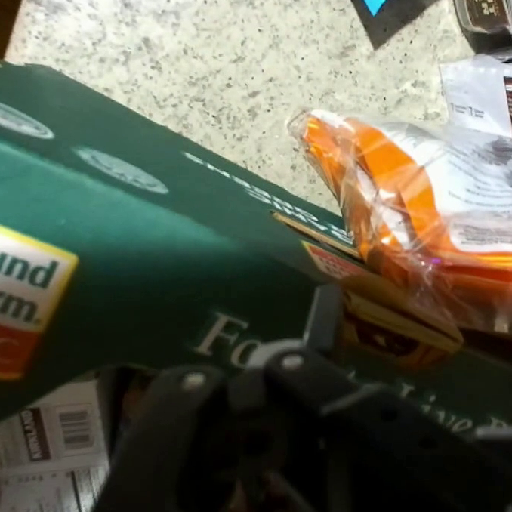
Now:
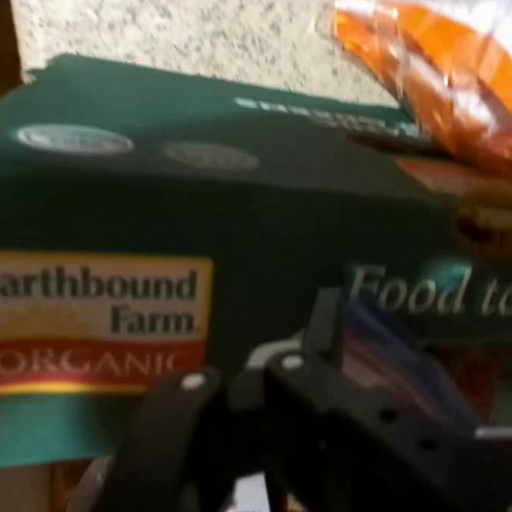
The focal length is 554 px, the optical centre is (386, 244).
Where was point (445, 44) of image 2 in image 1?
[387, 167]
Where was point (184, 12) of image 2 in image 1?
[174, 72]
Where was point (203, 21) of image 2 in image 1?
[188, 85]
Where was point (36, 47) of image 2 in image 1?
[23, 53]
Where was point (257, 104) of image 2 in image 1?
[203, 163]
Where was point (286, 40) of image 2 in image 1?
[258, 126]
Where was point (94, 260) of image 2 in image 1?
out of view
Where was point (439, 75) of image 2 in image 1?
[373, 189]
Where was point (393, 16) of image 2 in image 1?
[352, 133]
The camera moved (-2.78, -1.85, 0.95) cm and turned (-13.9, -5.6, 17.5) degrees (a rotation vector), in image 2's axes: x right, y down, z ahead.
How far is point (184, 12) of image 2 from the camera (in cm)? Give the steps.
Match in image 1: (174, 72)
Lens distortion: small
Without the rotation = (174, 72) rotated by (13.9, 5.6, -17.5) degrees = (152, -7)
Parallax in x = 152 - 184 = -32 px
Pixels from centre = 152 - 386 = -234 px
Depth = (focal length * move right - pixels from centre * move ahead) / parallax = (554 * (-2.78) - (-234) * 0.95) / (-32) = (-1540.12 - (-222.3)) / (-32) = -1317.82 / (-32) = 41.2 cm
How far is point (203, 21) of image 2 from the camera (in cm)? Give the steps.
Match in image 1: (188, 85)
Lens distortion: small
Without the rotation = (188, 85) rotated by (13.9, 5.6, -17.5) degrees = (171, 2)
Parallax in x = 171 - 203 = -32 px
Pixels from centre = 171 - 386 = -215 px
Depth = (focal length * move right - pixels from centre * move ahead) / parallax = (554 * (-2.78) - (-215) * 0.95) / (-32) = (-1540.12 - (-204.25)) / (-32) = -1335.87 / (-32) = 41.7 cm
